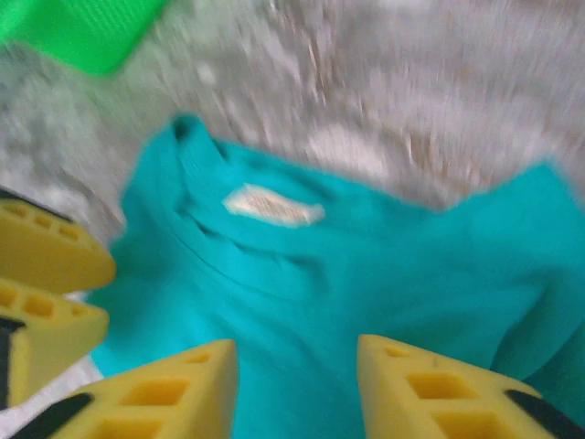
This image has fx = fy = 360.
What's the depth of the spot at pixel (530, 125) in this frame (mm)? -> 145 millimetres.
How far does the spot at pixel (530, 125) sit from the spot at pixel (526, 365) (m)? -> 0.095 metres.
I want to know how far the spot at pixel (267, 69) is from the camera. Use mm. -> 248 millimetres.
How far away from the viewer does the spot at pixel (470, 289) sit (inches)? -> 4.5 inches.
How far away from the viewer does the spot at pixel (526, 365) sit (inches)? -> 4.3 inches.
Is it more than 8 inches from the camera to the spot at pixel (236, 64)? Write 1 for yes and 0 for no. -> 1
